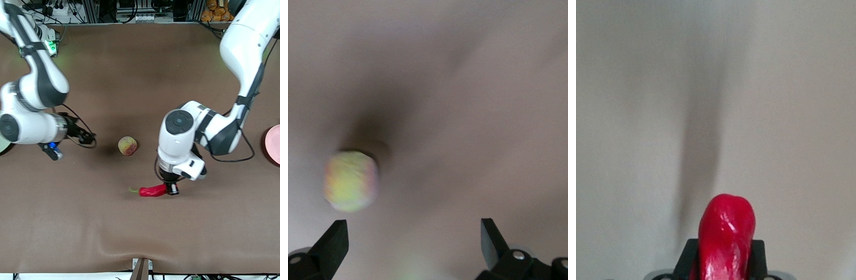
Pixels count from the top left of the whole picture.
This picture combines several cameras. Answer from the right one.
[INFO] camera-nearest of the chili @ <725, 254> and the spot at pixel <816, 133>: The chili @ <725, 254>.
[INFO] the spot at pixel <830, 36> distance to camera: 29.1 cm.
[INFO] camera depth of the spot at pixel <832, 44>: 29.3 cm.
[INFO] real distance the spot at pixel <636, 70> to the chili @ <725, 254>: 18.5 cm.
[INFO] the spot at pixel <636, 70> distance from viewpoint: 27.1 cm.
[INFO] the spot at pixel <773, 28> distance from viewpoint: 28.2 cm.
